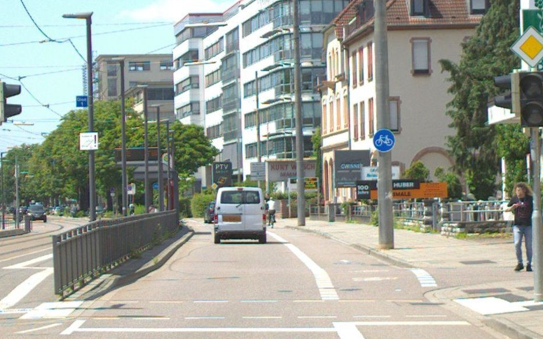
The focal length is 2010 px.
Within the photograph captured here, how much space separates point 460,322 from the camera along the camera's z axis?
2569 centimetres

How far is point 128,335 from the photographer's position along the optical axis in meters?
23.1

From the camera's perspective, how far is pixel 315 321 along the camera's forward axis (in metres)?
26.2

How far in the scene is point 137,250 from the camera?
41488 millimetres

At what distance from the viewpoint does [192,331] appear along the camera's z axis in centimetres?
2406

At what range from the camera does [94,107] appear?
1414 inches

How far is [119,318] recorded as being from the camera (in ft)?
86.9

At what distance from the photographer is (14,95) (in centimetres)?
2701
